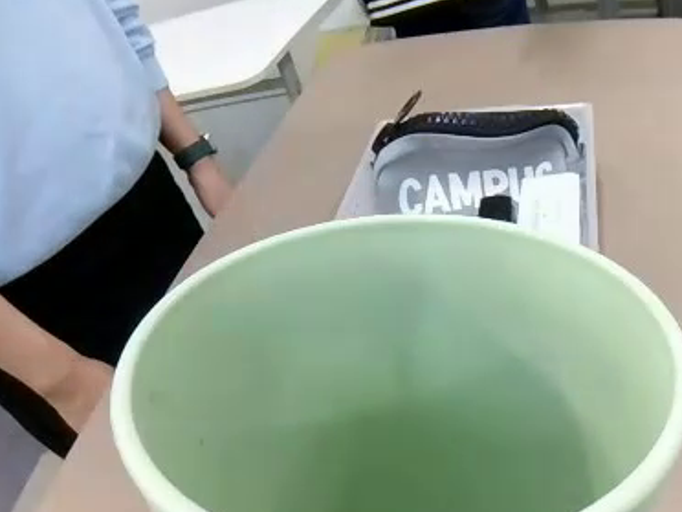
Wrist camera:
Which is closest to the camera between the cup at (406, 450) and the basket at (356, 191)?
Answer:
The cup.
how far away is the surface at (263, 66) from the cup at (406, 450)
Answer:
1.171 m.
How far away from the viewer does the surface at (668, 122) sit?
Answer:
0.669 m.
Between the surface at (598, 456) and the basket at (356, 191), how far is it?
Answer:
0.480 m.
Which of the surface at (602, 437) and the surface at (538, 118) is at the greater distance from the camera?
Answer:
The surface at (538, 118).
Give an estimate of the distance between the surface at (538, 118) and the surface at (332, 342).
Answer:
0.487 m.
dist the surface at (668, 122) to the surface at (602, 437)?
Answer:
0.668 m.
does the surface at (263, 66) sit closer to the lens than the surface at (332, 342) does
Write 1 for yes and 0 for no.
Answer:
0
